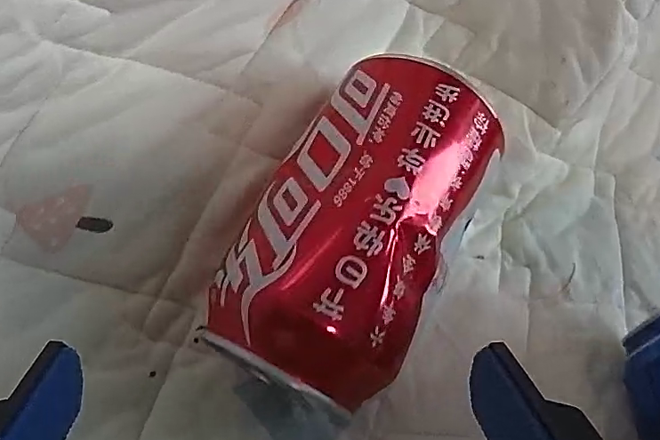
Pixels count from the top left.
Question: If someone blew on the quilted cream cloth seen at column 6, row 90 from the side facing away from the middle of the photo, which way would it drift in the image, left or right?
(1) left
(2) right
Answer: 2

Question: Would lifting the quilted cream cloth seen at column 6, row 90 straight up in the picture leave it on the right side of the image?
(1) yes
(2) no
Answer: 2

